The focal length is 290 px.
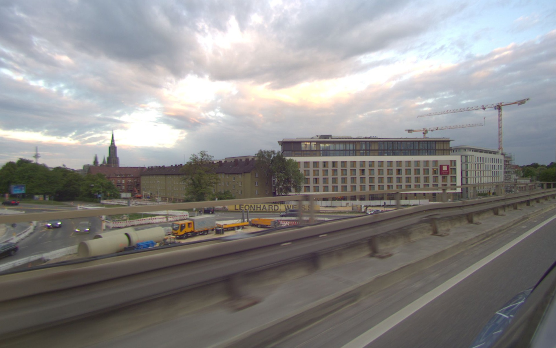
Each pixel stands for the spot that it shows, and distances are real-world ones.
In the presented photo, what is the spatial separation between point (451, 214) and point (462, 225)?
100 centimetres

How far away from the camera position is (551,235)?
696 cm

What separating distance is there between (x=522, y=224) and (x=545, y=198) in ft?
31.7

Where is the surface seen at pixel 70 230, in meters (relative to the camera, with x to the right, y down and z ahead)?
(-34.82, 9.90, 49.04)

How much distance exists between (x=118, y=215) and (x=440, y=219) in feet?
227

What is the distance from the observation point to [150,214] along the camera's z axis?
64978 mm

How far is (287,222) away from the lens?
53.7 metres

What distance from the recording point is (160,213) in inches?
2692

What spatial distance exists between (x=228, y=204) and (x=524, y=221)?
70668 mm

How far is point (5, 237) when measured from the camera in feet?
147

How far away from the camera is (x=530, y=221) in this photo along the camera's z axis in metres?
8.88

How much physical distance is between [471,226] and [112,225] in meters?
57.1

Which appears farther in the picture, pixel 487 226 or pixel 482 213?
pixel 482 213

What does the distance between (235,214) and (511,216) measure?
64.0m

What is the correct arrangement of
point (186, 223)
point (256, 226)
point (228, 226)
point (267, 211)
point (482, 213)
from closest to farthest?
point (482, 213) → point (186, 223) → point (228, 226) → point (256, 226) → point (267, 211)

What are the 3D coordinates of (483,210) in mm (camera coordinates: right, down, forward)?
(6218, 1152, 8532)

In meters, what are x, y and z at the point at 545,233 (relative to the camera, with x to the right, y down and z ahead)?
(6.73, 1.51, 7.14)

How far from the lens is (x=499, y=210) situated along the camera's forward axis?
936cm

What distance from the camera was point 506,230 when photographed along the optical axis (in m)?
7.47

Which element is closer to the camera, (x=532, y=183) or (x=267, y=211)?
(x=532, y=183)

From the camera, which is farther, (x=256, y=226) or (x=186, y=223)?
(x=256, y=226)

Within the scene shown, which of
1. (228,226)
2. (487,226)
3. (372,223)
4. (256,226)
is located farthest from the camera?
(372,223)

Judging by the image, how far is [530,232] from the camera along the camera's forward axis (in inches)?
288
